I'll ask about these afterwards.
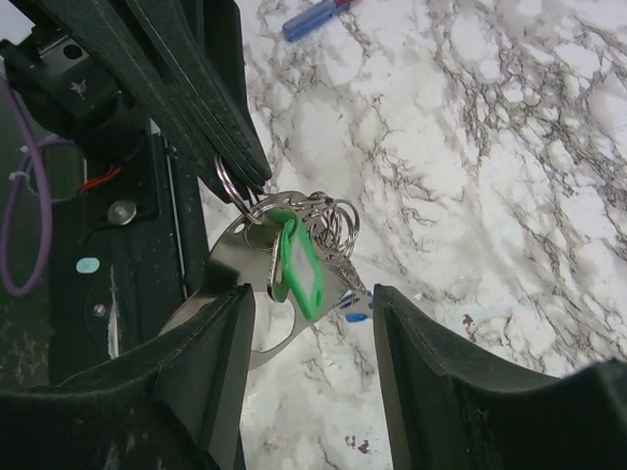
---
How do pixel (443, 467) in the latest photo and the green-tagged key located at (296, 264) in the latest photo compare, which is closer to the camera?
That would be pixel (443, 467) in the latest photo.
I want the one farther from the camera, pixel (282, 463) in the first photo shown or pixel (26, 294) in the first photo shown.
Pixel (26, 294) in the first photo shown is deeper.
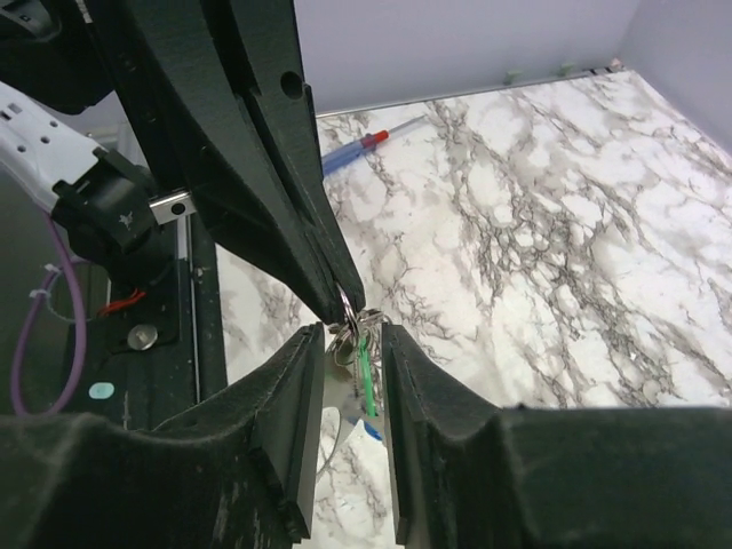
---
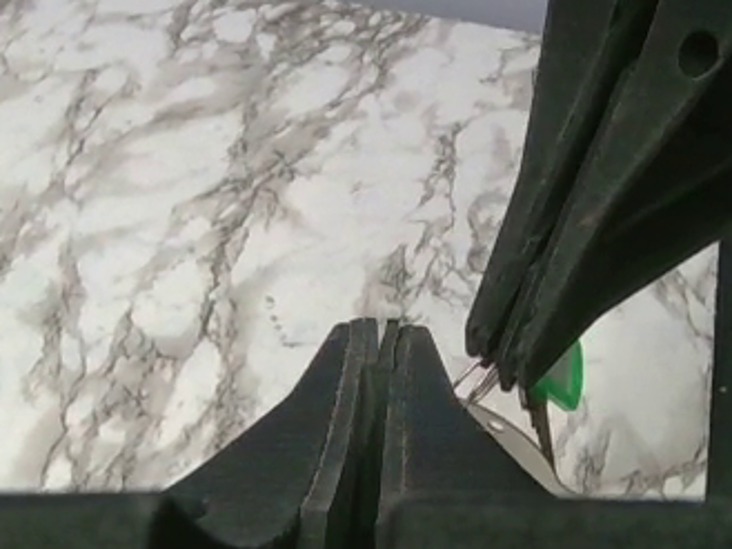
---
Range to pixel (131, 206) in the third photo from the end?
Close to 43.3 centimetres.
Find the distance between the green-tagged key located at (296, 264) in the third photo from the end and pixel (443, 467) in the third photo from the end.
Around 8.1 centimetres, point to point.
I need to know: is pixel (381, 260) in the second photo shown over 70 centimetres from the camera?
no
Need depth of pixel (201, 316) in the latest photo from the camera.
I'd say 55.1 centimetres.
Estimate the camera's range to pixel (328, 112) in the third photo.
It's roughly 69.5 centimetres from the lens.
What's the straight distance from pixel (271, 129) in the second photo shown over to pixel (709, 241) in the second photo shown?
Around 58.5 centimetres, point to point.
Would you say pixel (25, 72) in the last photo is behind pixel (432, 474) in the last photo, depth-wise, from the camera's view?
yes
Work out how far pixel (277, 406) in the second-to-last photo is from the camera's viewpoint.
Around 8.3 centimetres.
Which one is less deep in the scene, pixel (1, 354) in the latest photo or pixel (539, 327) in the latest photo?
It's pixel (539, 327) in the latest photo.
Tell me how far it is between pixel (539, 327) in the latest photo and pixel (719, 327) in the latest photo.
Estimated: 39.4 centimetres.
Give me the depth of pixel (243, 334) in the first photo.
It's about 13.4 centimetres away.
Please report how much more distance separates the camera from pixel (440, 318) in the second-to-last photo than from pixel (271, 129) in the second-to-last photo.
By about 32.2 centimetres.
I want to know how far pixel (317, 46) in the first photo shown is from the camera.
That's 52.1 centimetres.
